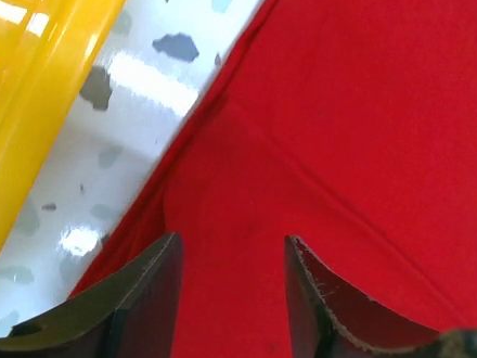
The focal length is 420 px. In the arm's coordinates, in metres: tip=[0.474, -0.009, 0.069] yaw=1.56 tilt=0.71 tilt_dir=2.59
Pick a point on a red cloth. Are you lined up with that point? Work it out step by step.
Red cloth: at (396, 117)
Spot straight below the gripper: (190, 200)
Offset right in the picture ≈ 0.121 m
Offset up in the picture ≈ 0.032 m
Picture right, in the arm's axes = (cos(yaw), sin(yaw)) = (cos(1.56), sin(1.56)) = (0.011, 1.000)
Picture up, in the arm's axes = (-sin(yaw), cos(yaw)) = (-1.000, 0.011)
Move = offset right * picture right + offset up * picture up = 0.121 * (0.011, 1.000) + 0.032 * (-1.000, 0.011) = (-0.031, 0.121) m
New position = tip + move = (0.474, -0.009) + (-0.031, 0.121) = (0.443, 0.112) m
Distance to move = sqrt((-0.031)^2 + 0.121^2) = 0.125 m
Lined up (within 0.02 m)? 0.125 >= 0.02, so no
